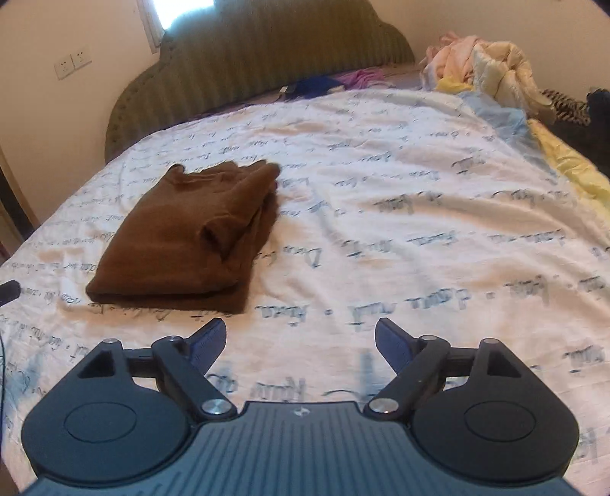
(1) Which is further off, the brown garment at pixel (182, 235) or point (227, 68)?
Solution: point (227, 68)
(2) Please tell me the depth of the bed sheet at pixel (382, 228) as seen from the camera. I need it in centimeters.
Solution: approx. 26.7 centimeters
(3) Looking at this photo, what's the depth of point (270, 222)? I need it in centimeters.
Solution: approx. 30.7 centimeters
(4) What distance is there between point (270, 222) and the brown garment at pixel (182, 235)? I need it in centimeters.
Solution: approx. 9.6 centimeters
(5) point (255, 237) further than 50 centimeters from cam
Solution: nope
